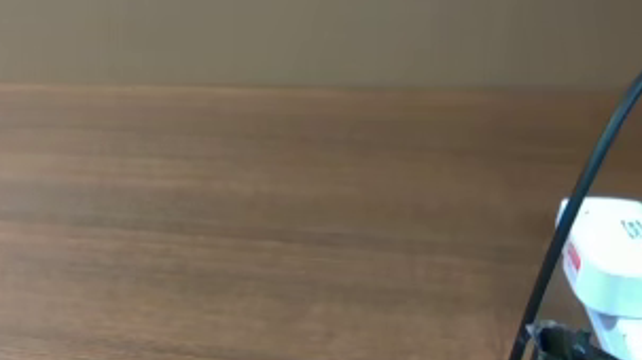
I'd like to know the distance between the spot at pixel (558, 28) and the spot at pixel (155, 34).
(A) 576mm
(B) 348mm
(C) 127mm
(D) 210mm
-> (B)
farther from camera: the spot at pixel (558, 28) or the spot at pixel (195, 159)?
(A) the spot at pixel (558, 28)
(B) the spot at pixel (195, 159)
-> (A)
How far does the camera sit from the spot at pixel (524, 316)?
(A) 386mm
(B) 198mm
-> (A)
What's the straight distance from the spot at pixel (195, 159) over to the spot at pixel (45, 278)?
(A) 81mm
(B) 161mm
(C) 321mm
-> (B)
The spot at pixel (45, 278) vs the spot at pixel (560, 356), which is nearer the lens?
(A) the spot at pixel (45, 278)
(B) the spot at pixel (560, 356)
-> (B)
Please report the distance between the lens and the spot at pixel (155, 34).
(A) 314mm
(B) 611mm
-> (B)
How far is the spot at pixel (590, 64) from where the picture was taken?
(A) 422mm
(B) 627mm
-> (B)
